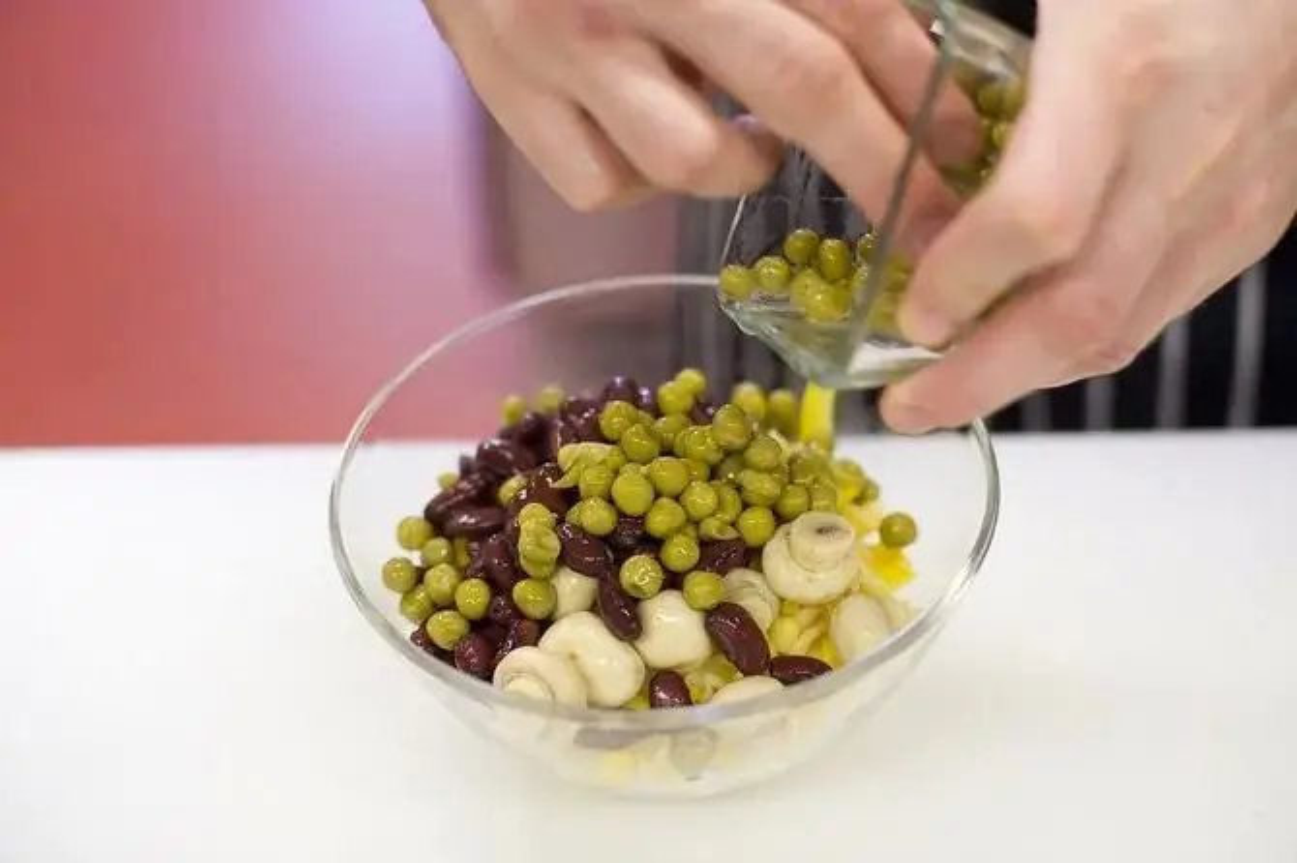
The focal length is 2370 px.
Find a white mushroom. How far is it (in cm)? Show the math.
Position in the image: (597, 658)
Edges: (554, 622), (633, 693)
Size in the image = √((633 - 554)² + (693 - 622)²) = 106 px
Actual size ≈ 2.4 cm
Distance from the camera = focal length · actual size / size in the image = 2370 · 2.4 / 106 = 53.7 cm
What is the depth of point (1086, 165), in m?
0.45
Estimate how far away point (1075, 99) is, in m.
0.45
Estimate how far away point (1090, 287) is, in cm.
46.8
